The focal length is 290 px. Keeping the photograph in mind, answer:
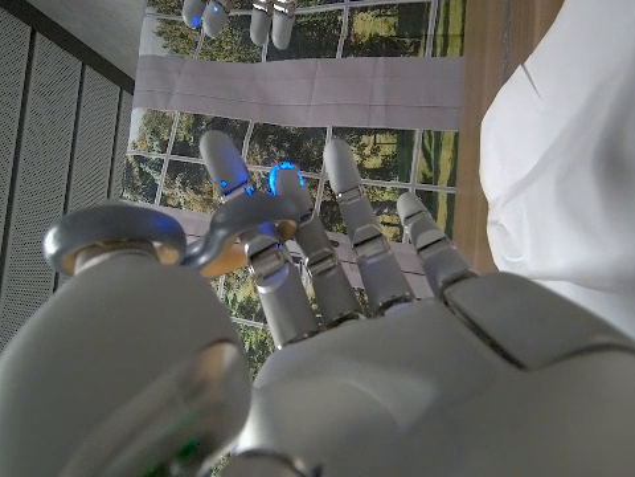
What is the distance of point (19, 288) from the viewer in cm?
113.1

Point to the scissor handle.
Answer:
(119, 239)

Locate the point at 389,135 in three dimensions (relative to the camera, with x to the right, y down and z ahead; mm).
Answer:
(161, -212, 672)

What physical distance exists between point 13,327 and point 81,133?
807mm

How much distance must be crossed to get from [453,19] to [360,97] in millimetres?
245

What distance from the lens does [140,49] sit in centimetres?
82.0

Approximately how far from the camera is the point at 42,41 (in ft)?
3.868

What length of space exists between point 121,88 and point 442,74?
5.257 feet

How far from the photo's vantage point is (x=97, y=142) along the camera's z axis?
4.626 feet

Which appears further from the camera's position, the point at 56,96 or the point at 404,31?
the point at 56,96

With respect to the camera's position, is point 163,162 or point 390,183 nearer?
point 390,183

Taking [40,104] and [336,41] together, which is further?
[40,104]

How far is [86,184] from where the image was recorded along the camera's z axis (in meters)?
1.365

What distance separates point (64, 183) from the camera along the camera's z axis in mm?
1273

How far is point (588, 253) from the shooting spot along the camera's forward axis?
0.178 m

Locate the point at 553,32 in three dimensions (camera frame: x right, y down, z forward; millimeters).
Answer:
(186, -149, 240)

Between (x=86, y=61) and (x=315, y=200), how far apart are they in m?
1.421

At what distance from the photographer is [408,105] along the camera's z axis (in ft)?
2.197
